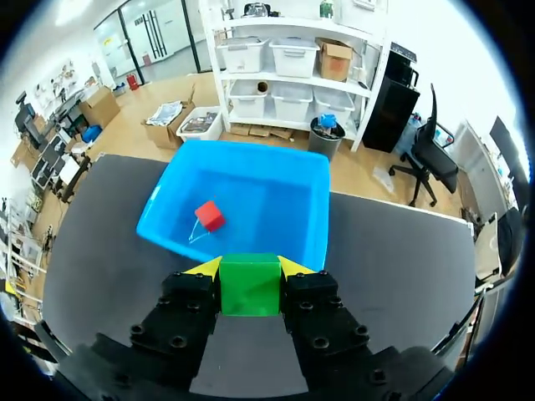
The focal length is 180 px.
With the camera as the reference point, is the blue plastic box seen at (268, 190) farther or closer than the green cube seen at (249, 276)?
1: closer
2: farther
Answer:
2
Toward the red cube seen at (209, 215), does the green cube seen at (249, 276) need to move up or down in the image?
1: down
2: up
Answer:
2
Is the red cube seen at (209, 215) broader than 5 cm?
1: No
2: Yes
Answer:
1
